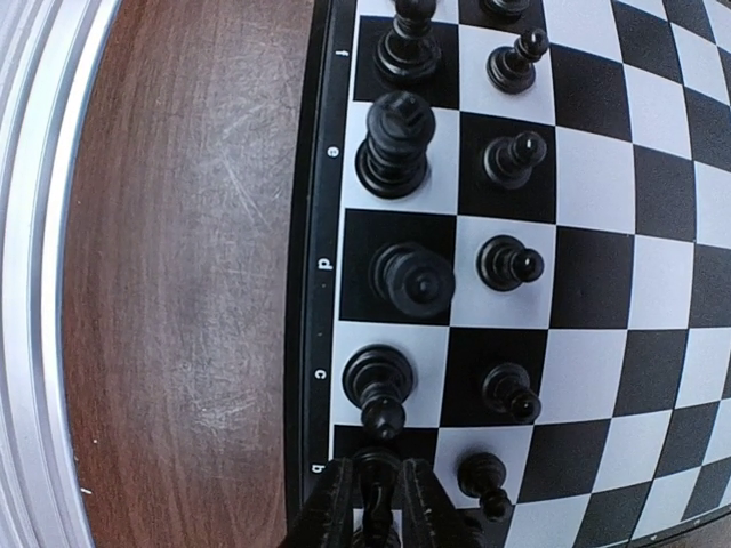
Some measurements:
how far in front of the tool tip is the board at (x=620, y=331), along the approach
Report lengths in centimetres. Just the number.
3.0

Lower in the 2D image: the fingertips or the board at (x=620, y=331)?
the fingertips

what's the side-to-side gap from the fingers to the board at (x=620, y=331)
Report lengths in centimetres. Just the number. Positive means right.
8.1

